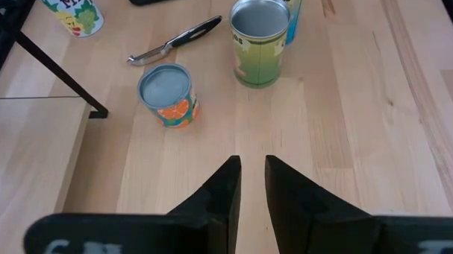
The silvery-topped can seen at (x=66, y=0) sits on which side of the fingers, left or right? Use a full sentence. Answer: To reach the silvery-topped can seen at (x=66, y=0), the hand has to go left.
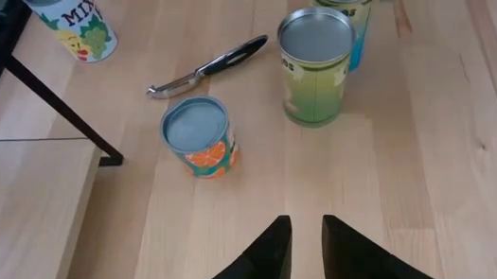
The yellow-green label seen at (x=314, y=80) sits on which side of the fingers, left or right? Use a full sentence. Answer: To reach the yellow-green label seen at (x=314, y=80), the hand has to go right.
